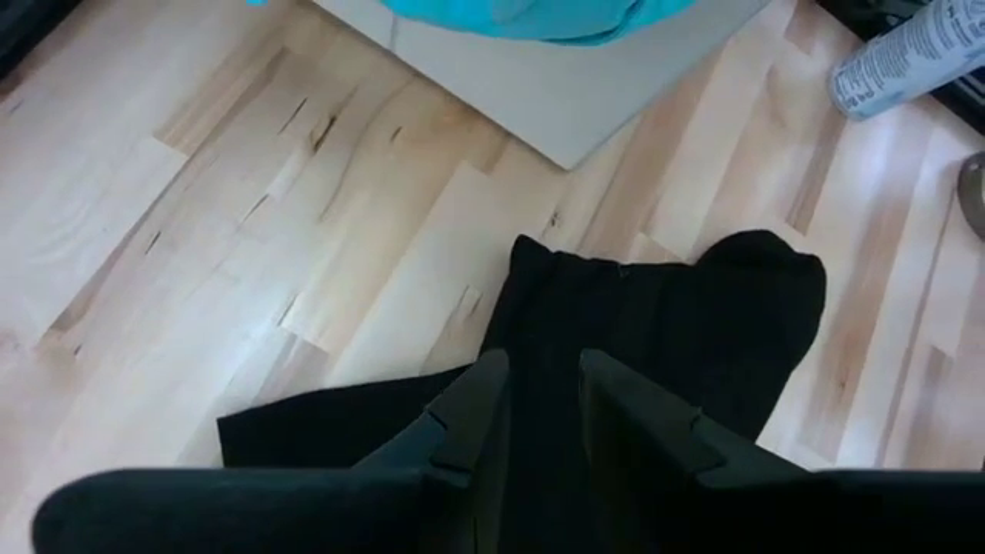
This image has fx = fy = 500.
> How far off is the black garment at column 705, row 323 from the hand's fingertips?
The Euclidean distance from the gripper fingertips to the black garment at column 705, row 323 is 26.7 centimetres.
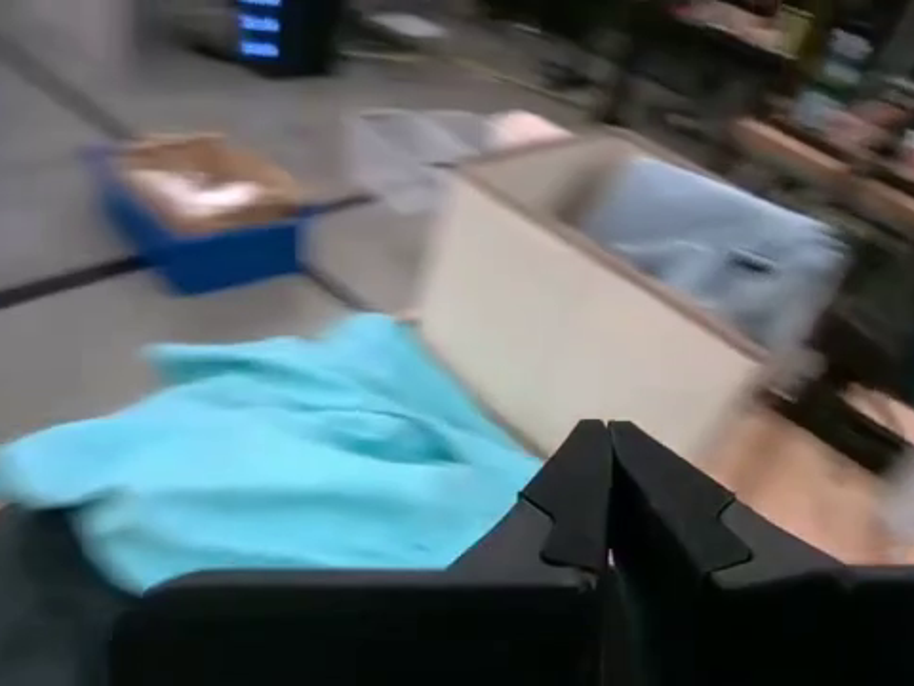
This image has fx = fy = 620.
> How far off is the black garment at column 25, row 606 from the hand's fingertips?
The Euclidean distance from the gripper fingertips to the black garment at column 25, row 606 is 39.4 centimetres.
